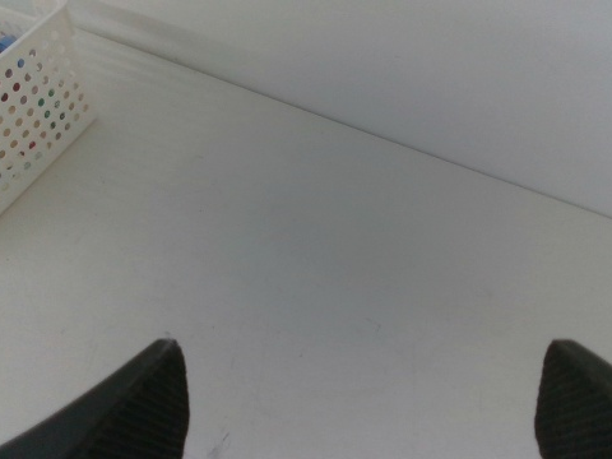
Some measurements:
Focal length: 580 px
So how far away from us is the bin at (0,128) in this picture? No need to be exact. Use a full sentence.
Measured from the camera, the bin at (0,128) is 55cm away.
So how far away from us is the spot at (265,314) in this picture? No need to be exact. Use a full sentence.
Measured from the camera, the spot at (265,314) is 52cm away.
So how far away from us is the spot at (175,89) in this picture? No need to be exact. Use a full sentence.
Measured from the camera, the spot at (175,89) is 69cm away.
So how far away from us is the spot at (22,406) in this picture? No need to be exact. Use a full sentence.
Measured from the camera, the spot at (22,406) is 48cm away.
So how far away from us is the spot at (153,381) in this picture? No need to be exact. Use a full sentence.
Measured from the camera, the spot at (153,381) is 10cm away.
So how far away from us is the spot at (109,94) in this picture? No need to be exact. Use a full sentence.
Measured from the camera, the spot at (109,94) is 69cm away.
